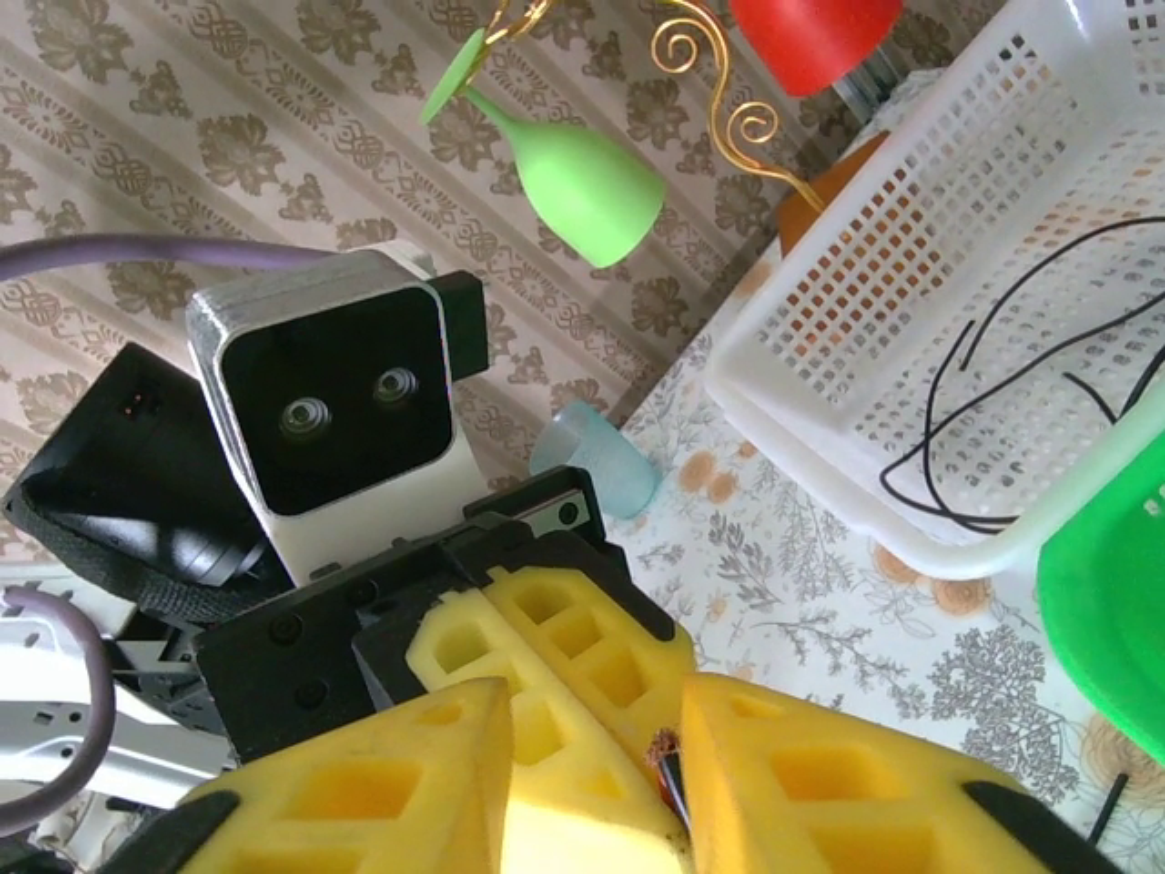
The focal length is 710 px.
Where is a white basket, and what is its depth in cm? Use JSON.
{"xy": [1033, 146], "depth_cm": 46.1}
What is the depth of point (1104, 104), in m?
0.451
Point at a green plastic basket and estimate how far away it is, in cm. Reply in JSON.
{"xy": [1102, 565], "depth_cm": 25.3}
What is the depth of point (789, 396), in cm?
48.6
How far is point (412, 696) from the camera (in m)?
0.118
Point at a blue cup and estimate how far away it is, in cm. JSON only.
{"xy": [579, 437], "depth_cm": 58.9}
